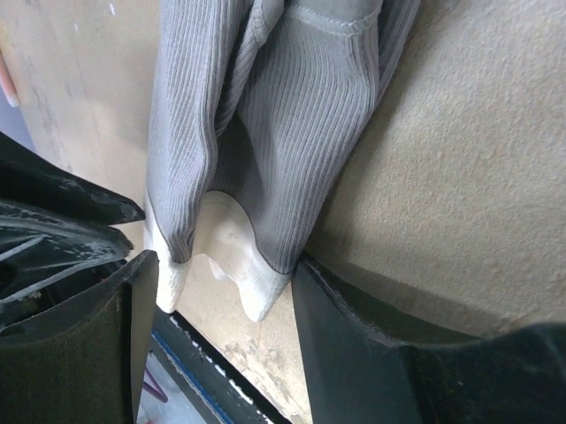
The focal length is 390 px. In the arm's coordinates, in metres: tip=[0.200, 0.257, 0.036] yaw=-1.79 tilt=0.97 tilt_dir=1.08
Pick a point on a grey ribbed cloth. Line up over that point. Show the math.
Grey ribbed cloth: pixel (274, 66)
Going straight down, the gripper lands at: (236, 251)
Offset right in the image: about 0.009 m
Offset up in the image: about 0.073 m
Image right, in the arm's axes = (cos(yaw), sin(yaw)) = (cos(-1.79), sin(-1.79)) = (-0.217, -0.976)
Image up, in the arm's axes = (-sin(yaw), cos(yaw)) = (0.976, -0.217)
Move = offset right * image right + offset up * image up = 0.009 * (-0.217, -0.976) + 0.073 * (0.976, -0.217) = (0.069, -0.025) m
Target = tip + move = (0.200, 0.257) + (0.069, -0.025) = (0.269, 0.232) m
Length of the move = sqrt(0.069^2 + (-0.025)^2) = 0.073 m
Lined up before moving (within 0.02 m)? 0.073 >= 0.02, so no
